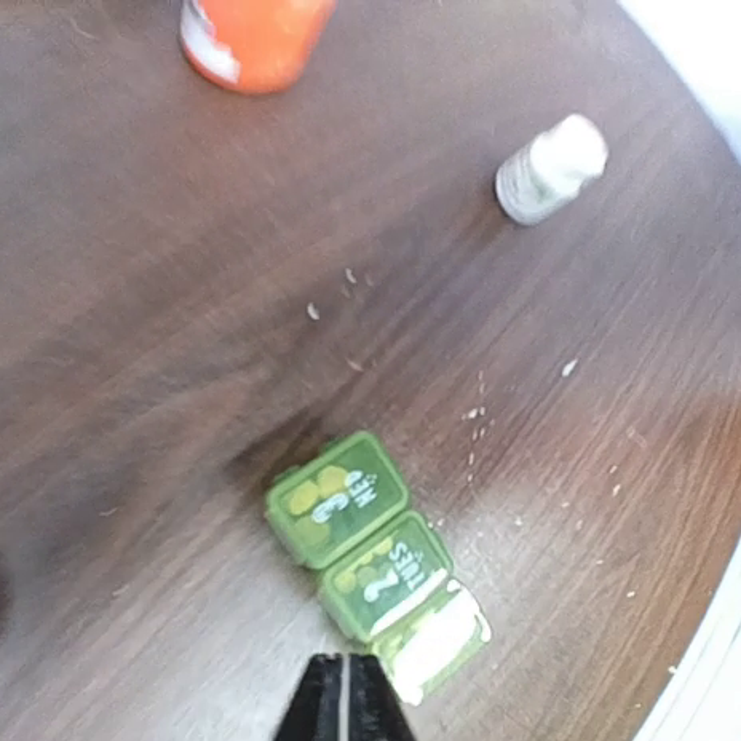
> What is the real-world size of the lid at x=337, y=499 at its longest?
4.2 cm
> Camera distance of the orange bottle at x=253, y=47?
17.4 cm
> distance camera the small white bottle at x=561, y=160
20.1 cm
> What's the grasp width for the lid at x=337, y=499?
2.8 cm
